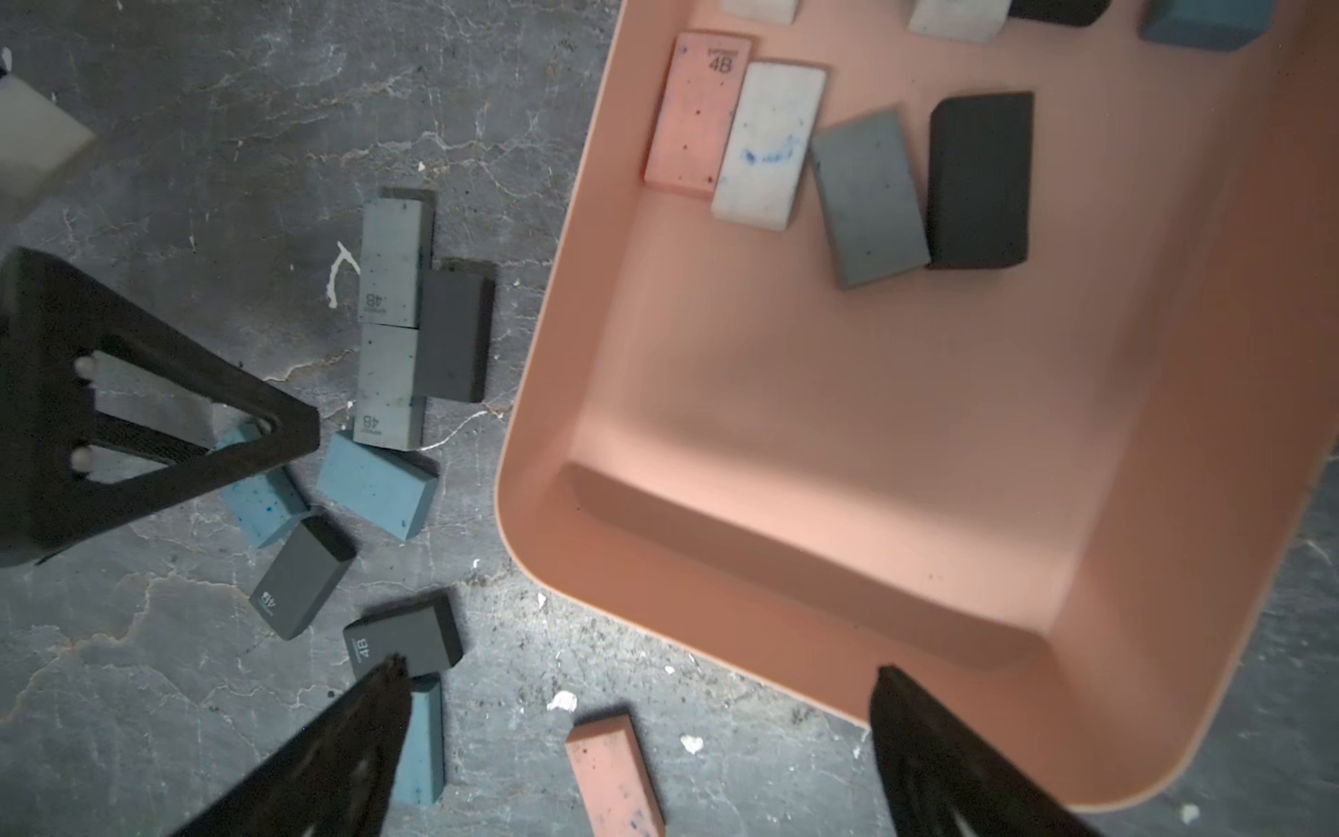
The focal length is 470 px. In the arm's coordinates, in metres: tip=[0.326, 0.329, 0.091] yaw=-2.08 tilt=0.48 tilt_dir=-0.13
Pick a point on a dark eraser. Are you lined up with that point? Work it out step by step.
Dark eraser: at (978, 201)
Going straight down, the gripper lands at: (685, 573)
Gap right in the picture ≈ 0.087 m
Gap up in the picture ≈ 0.111 m
Picture right, in the arm's axes = (cos(yaw), sin(yaw)) = (cos(-2.08), sin(-2.08)) = (-0.487, -0.873)
Picture up, in the arm's axes = (-sin(yaw), cos(yaw)) = (0.873, -0.487)
Move = gap right × picture right + gap up × picture up = 0.087 × (-0.487, -0.873) + 0.111 × (0.873, -0.487) = (0.055, -0.130) m
Target = tip + move = (0.326, 0.329) + (0.055, -0.130) = (0.381, 0.199) m
Distance to move = √(0.055² + (-0.130)²) = 0.141 m
Lined up (within 0.02 m)? 0.141 ≥ 0.02, so no
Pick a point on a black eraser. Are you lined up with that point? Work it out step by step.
Black eraser: at (415, 632)
Going straight down, the gripper lands at: (685, 573)
Gap right in the picture ≈ -0.106 m
Gap up in the picture ≈ -0.031 m
Picture right, in the arm's axes = (cos(yaw), sin(yaw)) = (cos(-2.08), sin(-2.08)) = (-0.487, -0.873)
Picture up, in the arm's axes = (-sin(yaw), cos(yaw)) = (0.873, -0.487)
Move = gap right × picture right + gap up × picture up = -0.106 × (-0.487, -0.873) + (-0.031) × (0.873, -0.487) = (0.025, 0.108) m
Target = tip + move = (0.326, 0.329) + (0.025, 0.108) = (0.351, 0.437) m
Distance to move = √(0.025² + 0.108²) = 0.111 m
Lined up (within 0.02 m)? 0.111 ≥ 0.02, so no
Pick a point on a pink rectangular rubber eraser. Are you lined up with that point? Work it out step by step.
Pink rectangular rubber eraser: at (708, 62)
Going straight down, the gripper lands at: (685, 573)
Gap right in the picture ≈ 0.007 m
Gap up in the picture ≈ 0.158 m
Picture right, in the arm's axes = (cos(yaw), sin(yaw)) = (cos(-2.08), sin(-2.08)) = (-0.487, -0.873)
Picture up, in the arm's axes = (-sin(yaw), cos(yaw)) = (0.873, -0.487)
Move = gap right × picture right + gap up × picture up = 0.007 × (-0.487, -0.873) + 0.158 × (0.873, -0.487) = (0.135, -0.083) m
Target = tip + move = (0.326, 0.329) + (0.135, -0.083) = (0.461, 0.246) m
Distance to move = √(0.135² + (-0.083)²) = 0.158 m
Lined up (within 0.02 m)? 0.158 ≥ 0.02, so no
